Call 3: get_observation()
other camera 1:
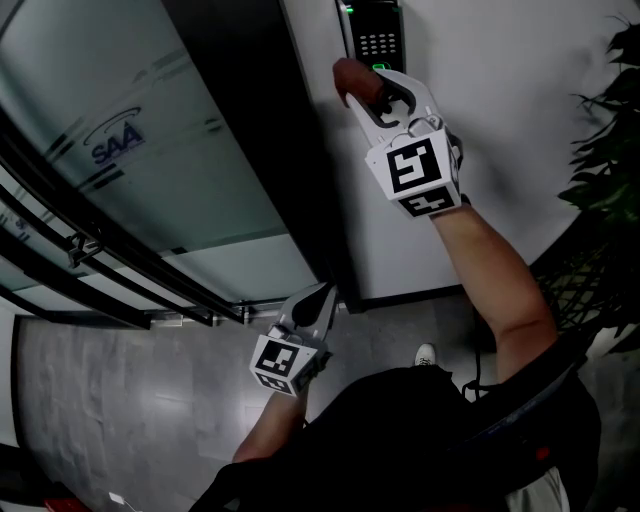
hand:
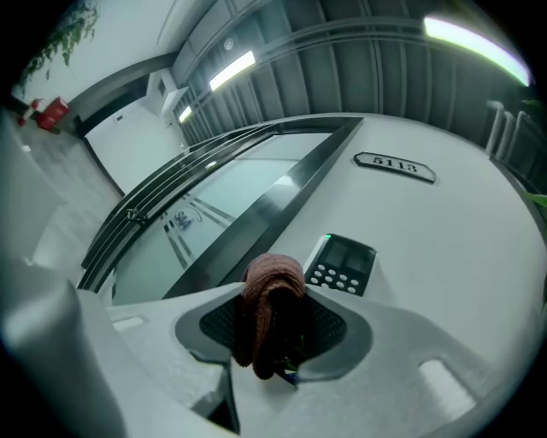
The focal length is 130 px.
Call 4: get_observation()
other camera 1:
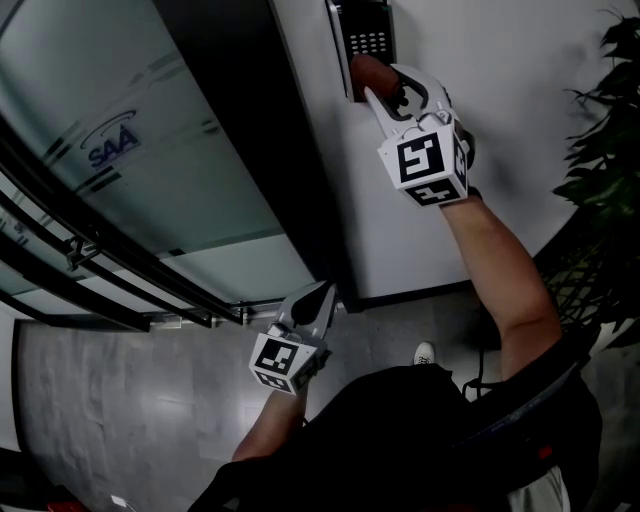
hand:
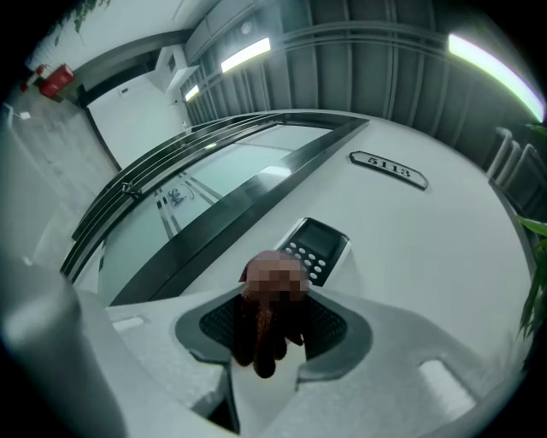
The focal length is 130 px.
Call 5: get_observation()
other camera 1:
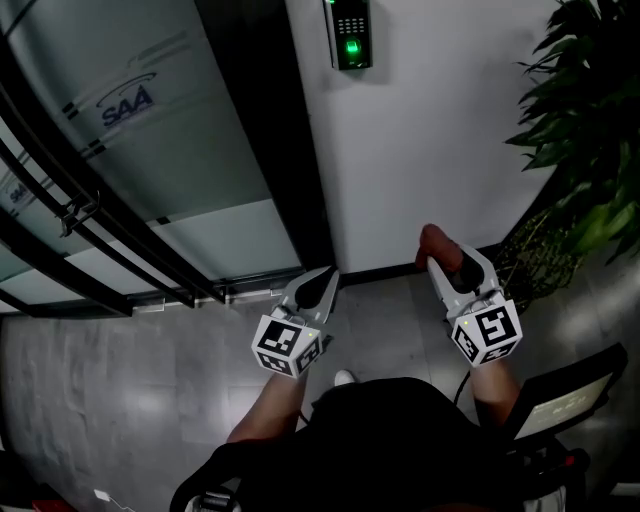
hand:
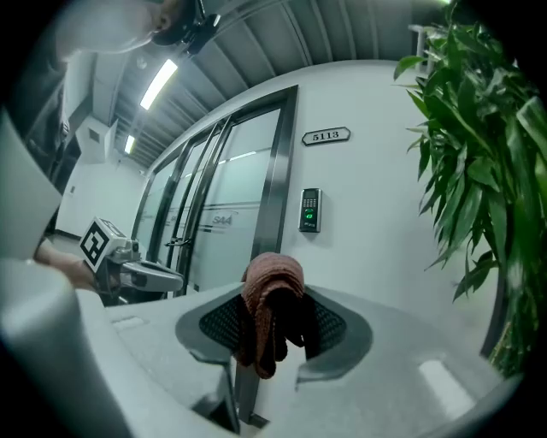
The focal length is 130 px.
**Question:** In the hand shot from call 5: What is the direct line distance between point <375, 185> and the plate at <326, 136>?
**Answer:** About 382 millimeters

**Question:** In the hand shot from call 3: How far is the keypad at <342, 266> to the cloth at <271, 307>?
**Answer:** About 99 millimeters

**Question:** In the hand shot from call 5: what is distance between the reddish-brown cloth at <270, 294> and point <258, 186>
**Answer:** About 770 millimeters

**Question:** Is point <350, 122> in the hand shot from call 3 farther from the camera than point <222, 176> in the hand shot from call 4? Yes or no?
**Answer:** Yes

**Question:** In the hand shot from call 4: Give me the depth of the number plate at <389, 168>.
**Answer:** About 300 millimeters

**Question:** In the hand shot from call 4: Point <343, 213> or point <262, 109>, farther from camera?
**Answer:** Point <262, 109>

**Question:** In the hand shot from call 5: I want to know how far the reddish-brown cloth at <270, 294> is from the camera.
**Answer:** About 68 millimeters

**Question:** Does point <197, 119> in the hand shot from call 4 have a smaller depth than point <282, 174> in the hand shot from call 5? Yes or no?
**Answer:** No

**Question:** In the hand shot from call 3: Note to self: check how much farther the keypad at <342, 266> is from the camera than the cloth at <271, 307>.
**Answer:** About 55 millimeters

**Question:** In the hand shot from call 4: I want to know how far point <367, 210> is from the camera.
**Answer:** About 220 millimeters

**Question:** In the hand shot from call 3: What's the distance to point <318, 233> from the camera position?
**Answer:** About 221 millimeters

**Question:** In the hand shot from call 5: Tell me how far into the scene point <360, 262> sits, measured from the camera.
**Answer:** About 402 millimeters

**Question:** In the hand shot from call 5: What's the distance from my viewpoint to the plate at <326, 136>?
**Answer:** About 614 millimeters

